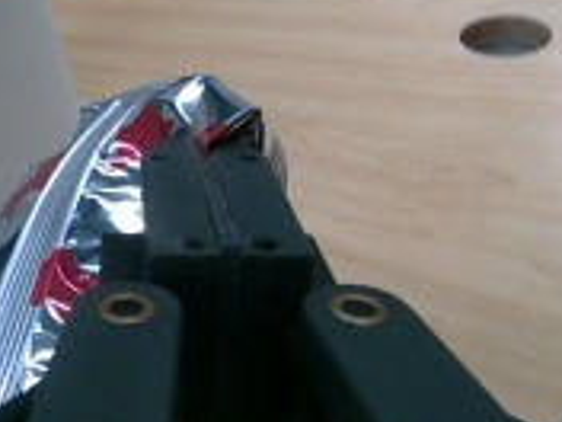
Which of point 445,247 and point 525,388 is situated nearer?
point 525,388

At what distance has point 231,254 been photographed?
81mm

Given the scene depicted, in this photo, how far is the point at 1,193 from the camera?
30.3 cm

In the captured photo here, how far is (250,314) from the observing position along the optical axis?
8.2 cm

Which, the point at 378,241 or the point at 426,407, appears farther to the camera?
the point at 378,241

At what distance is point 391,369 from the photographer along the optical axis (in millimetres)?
67

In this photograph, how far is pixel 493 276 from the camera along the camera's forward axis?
0.309m

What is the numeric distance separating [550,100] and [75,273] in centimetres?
33.7

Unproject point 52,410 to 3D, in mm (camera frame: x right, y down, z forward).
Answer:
(-19, 16, 56)

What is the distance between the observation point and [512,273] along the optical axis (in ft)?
1.012

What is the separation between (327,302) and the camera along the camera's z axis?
0.252 feet

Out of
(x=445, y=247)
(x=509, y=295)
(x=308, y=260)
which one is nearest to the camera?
(x=308, y=260)

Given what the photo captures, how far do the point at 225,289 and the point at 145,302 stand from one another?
0.038 feet

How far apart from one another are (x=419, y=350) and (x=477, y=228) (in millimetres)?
268

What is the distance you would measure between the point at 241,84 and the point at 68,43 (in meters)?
0.169

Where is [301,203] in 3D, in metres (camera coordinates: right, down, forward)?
(0.009, -0.004, 0.353)

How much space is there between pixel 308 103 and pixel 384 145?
0.060 m

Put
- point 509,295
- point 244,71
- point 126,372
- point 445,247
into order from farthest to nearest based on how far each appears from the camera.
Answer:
1. point 244,71
2. point 445,247
3. point 509,295
4. point 126,372

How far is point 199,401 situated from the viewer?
3.28 inches

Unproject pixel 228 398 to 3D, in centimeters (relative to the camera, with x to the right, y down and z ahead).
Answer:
(-0.7, 2.2, 8.4)

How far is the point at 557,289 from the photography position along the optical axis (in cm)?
30.1

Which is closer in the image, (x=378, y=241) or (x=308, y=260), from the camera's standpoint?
(x=308, y=260)
